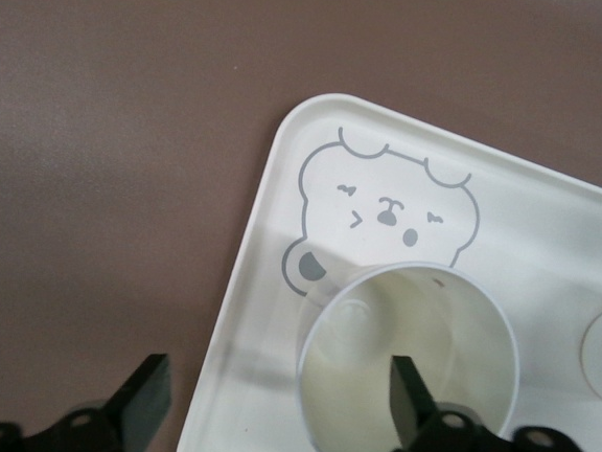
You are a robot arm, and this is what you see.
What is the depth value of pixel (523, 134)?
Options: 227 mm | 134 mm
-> 227 mm
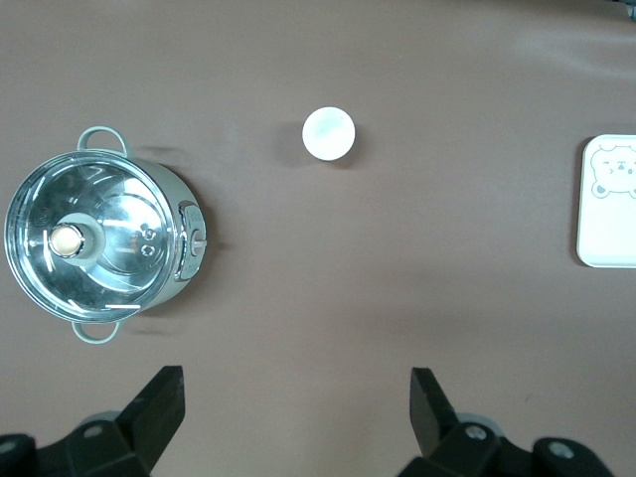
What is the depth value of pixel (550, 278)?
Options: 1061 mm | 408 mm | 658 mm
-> 658 mm
